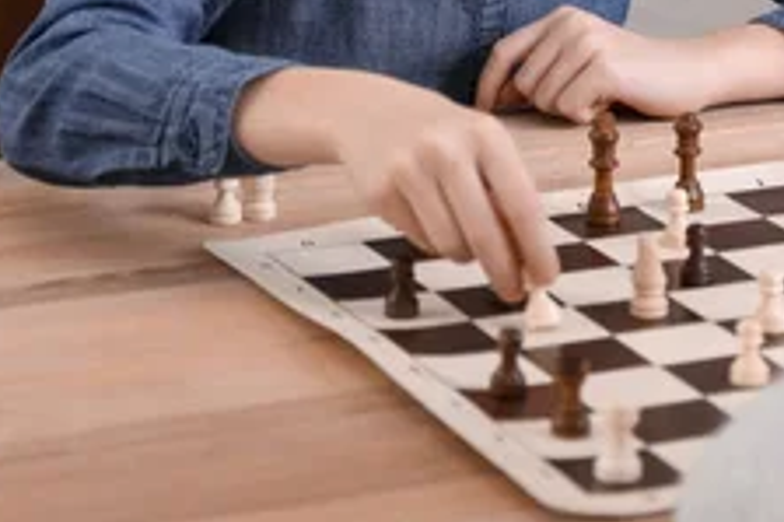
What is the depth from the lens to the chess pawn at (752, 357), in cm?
123.9
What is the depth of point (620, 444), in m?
1.140
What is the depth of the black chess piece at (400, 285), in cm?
132.4
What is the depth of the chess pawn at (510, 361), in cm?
120.8
